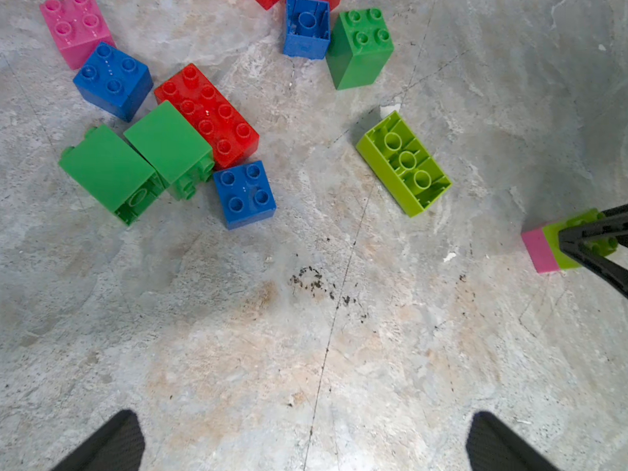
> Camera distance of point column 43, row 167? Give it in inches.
8.1 inches
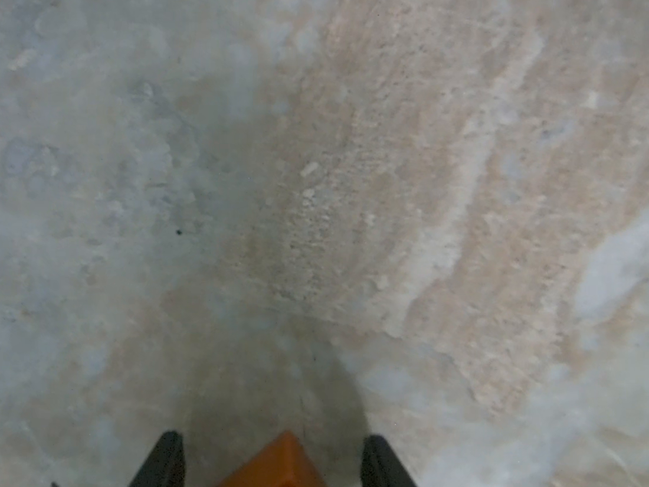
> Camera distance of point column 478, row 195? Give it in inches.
4.1 inches
